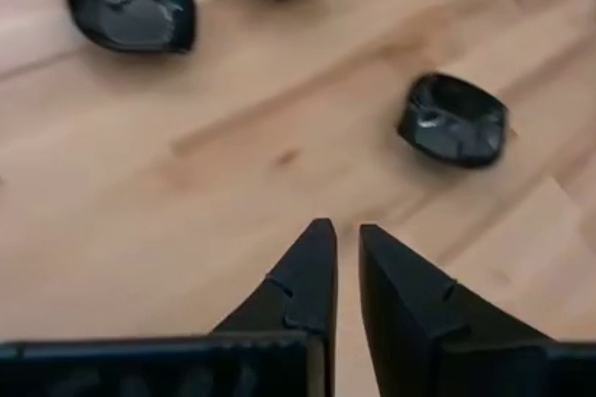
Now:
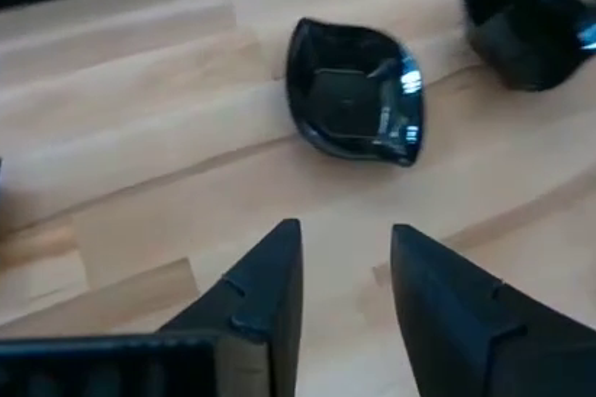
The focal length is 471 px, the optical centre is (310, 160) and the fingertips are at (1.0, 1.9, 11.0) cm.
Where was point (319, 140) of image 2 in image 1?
[105, 42]
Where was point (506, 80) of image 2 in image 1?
out of view
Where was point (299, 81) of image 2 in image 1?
out of view
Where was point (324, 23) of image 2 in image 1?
out of view
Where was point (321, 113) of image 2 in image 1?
[106, 24]
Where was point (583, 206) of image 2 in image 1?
[349, 81]
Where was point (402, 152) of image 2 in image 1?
[179, 42]
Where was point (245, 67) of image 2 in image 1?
out of view
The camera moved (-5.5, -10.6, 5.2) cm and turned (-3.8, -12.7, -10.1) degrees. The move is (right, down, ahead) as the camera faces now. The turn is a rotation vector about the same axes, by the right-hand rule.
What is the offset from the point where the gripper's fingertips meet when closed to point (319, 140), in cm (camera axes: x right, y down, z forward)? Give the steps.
Same point in image 1: (105, 42)
Lens distortion: small
Without the rotation = (105, 42) rotated by (3.8, 12.7, 10.1) degrees = (242, -7)
Shift in y = -7 - 140 = -147 px
Pixels from centre = -7 - 160 = -167 px
Depth = (focal length × move down - pixels from centre × move ahead) / shift = (471 × (-10.6) - (-167) × 5.2) / (-147) = (-4992.6 - (-868.4)) / (-147) = -4124.2 / (-147) = 28.1 cm
Right of the camera = (x - centre x) × depth / focal length = (319 - 310) × 28.1 / 471 = 0.5 cm
Down from the camera = (y - centre y) × depth / focal length = (140 - 160) × 28.1 / 471 = -1.2 cm
From the fingertips = (right, down, depth) - fingertips = (0.5, -1.2, 28.1) - (1.0, 1.9, 11.0) = (-0.5, -3.1, 17.1) cm
Between the fingers? no
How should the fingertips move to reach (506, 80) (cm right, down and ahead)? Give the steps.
Same point in image 1: out of view, so can't triangulate
Estimated depth ≈ 31.0 cm
Right of the camera = (x - centre x) × depth / focal length = (506 - 310) × 31.0 / 471 = 12.9 cm
Down from the camera = (y - centre y) × depth / focal length = (80 - 160) × 31.0 / 471 = -5.3 cm
From the fingertips = (right, down, depth) - fingertips = (12.9, -5.3, 31.0) - (1.0, 1.9, 11.0) = (11.9, -7.2, 20.0) cm
Between the fingers? no
